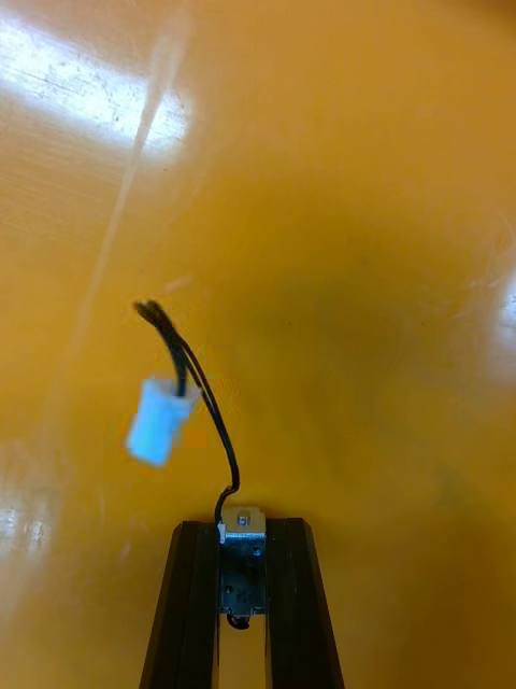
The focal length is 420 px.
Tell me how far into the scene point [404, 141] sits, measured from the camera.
86mm
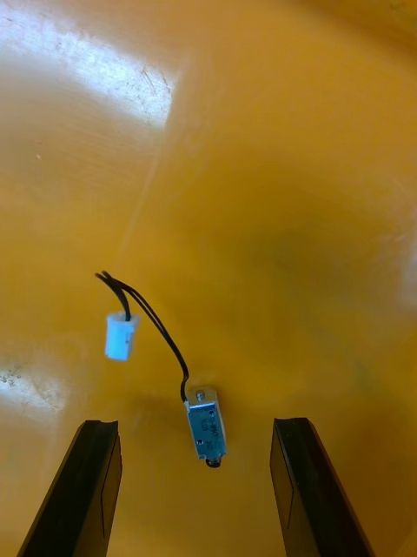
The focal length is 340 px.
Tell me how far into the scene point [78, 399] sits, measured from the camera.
122mm
